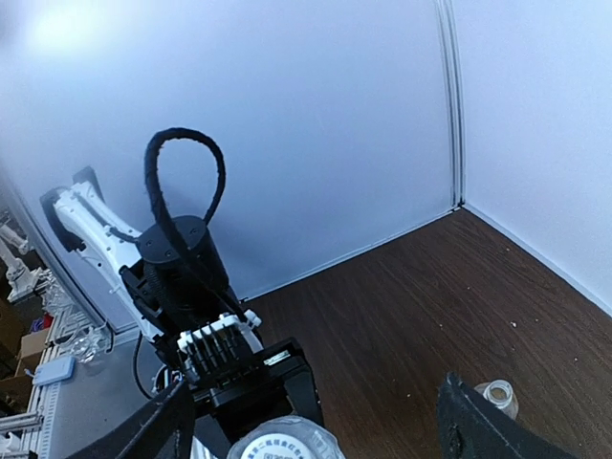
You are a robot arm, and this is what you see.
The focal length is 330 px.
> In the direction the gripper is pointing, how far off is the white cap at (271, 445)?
1.9 centimeters
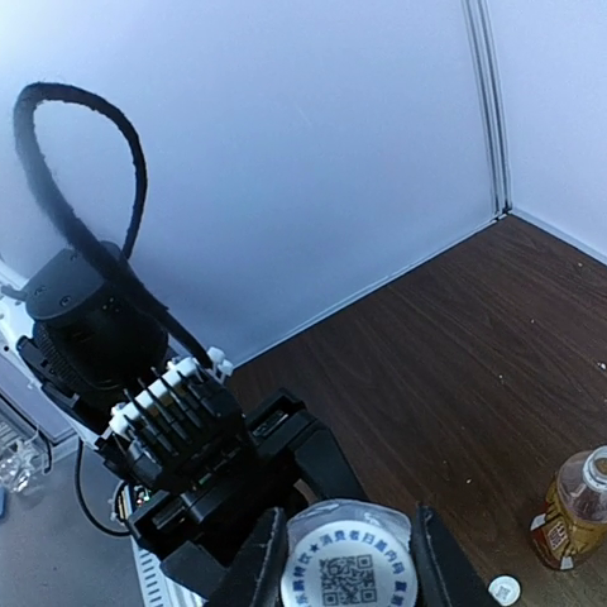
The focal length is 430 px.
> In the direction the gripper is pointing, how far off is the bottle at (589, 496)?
10.9 centimeters
